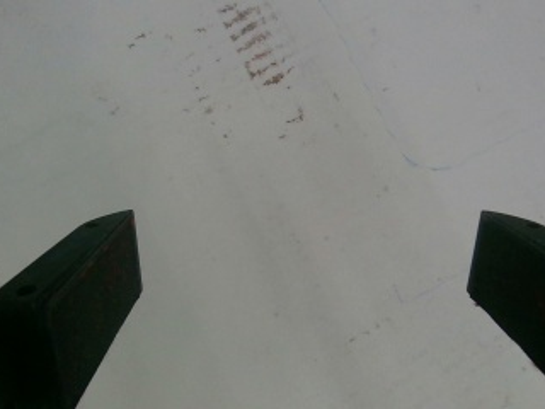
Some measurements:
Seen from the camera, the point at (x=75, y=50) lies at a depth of 27 centimeters.
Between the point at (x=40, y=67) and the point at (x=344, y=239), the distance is 26 centimeters.
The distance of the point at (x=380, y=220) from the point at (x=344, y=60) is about 12 centimeters.
